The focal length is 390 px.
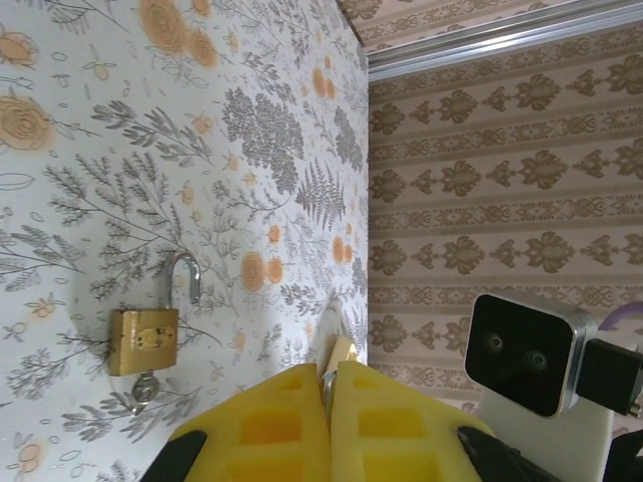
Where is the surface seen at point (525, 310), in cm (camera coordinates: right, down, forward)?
(8.0, 2.7, 15.5)

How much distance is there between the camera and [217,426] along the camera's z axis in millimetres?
65

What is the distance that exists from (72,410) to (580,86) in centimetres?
80.2

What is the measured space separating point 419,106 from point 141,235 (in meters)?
0.647

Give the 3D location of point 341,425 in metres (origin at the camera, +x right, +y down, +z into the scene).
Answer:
(0.003, 0.031, 0.065)

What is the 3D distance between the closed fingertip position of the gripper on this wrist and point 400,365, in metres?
0.652

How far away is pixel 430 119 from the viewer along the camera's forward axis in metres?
0.754

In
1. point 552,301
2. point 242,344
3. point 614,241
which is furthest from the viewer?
point 614,241

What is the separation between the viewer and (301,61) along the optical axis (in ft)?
1.646

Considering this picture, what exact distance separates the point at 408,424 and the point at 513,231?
66.7 centimetres

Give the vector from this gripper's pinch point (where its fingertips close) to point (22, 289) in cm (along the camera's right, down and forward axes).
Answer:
(-15.7, -1.0, 10.5)

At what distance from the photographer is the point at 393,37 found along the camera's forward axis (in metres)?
0.745

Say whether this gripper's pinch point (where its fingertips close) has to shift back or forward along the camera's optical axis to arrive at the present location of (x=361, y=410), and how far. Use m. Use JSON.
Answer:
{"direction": "back", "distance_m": 0.023}

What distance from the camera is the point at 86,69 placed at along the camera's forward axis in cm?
23.5

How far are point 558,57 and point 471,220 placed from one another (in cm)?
31.8

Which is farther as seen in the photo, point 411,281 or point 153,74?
point 411,281

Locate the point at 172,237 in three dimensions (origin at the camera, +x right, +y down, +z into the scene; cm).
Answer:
(-11.4, -0.3, 29.1)

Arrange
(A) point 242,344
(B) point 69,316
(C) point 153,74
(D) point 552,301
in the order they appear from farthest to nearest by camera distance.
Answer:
(A) point 242,344, (C) point 153,74, (B) point 69,316, (D) point 552,301

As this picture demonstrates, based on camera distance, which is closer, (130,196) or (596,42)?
(130,196)

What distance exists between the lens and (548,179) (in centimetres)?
65.2

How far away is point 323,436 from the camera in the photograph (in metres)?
0.064

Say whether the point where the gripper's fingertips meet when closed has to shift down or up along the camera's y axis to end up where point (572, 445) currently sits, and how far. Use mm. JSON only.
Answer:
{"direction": "down", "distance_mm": 47}

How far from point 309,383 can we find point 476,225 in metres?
0.667

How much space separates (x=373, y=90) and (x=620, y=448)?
29.61 inches

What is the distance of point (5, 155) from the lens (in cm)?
19.4

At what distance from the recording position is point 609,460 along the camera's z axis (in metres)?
0.192

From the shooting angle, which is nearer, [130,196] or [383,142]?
[130,196]
